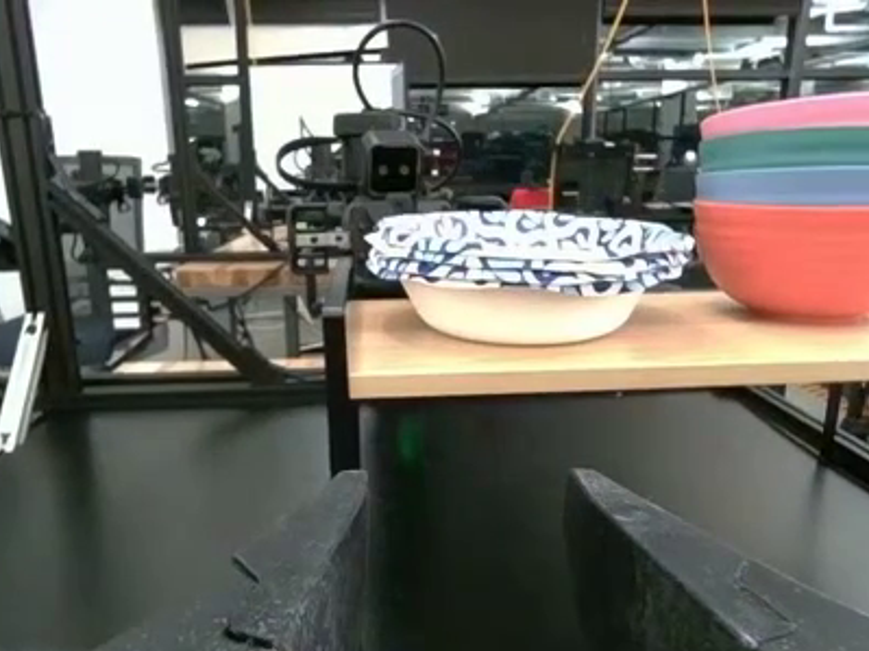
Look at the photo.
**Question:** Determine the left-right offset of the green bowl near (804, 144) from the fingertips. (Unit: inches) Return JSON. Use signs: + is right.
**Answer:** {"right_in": 7.6}

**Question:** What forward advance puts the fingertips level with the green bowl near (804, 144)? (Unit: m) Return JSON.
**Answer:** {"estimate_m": 0.295}

